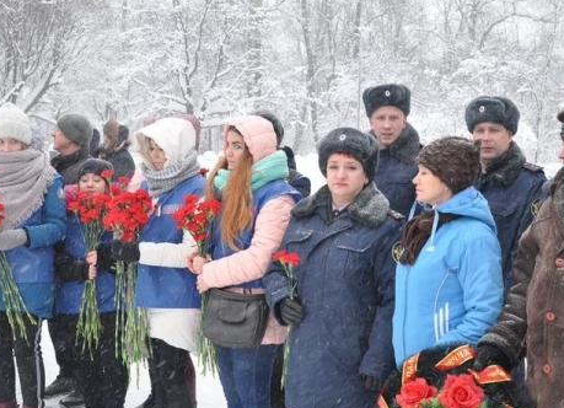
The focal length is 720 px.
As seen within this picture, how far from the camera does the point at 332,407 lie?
334 centimetres

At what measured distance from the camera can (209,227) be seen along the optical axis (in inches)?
159

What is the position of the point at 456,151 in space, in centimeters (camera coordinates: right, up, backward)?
(75, 23, -311)

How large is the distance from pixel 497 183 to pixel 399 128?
880 mm

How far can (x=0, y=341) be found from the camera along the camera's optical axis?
459cm

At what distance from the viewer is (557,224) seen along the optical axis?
2643 mm

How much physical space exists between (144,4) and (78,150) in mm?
17178

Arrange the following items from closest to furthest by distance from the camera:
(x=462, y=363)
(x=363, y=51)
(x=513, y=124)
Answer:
1. (x=462, y=363)
2. (x=513, y=124)
3. (x=363, y=51)

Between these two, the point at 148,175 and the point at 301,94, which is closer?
the point at 148,175

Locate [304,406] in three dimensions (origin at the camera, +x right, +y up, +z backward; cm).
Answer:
(10, -95, -340)

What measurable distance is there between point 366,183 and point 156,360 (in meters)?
1.68

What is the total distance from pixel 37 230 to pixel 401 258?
247 centimetres

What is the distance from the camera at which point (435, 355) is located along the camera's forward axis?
281 centimetres

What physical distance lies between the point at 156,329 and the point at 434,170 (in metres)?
1.92

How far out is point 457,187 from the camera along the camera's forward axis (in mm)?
3118

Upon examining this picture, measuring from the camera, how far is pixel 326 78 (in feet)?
101

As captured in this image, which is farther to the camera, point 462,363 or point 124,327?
point 124,327

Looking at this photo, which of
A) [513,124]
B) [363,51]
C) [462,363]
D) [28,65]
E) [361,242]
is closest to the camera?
[462,363]

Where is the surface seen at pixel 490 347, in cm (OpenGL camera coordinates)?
(79, -54, -273)

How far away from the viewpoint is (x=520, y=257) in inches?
116

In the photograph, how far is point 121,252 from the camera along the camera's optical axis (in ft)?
13.4

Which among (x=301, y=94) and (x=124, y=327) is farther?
(x=301, y=94)

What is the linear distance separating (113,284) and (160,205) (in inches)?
31.2
